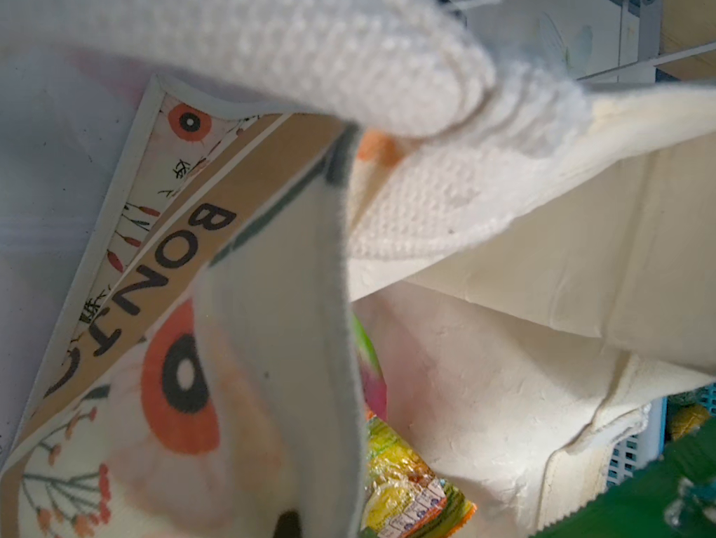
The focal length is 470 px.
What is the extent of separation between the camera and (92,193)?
26.9cm

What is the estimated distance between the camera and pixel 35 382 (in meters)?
0.257

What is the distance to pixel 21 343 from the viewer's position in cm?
25.2

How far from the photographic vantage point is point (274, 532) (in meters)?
0.083

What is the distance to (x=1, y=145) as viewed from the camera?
24.0 cm

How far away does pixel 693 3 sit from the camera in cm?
35.6

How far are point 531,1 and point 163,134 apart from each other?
1.433 ft

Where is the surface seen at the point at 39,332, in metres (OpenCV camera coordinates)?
(-0.187, 0.035, 0.257)

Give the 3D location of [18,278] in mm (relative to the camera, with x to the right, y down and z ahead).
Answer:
(-195, 5, 249)

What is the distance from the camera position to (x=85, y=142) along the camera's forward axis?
26.4cm

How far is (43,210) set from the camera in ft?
0.834

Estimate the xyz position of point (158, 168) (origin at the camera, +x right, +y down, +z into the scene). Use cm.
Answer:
(-12.9, -5.9, 28.6)

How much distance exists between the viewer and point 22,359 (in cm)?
25.3
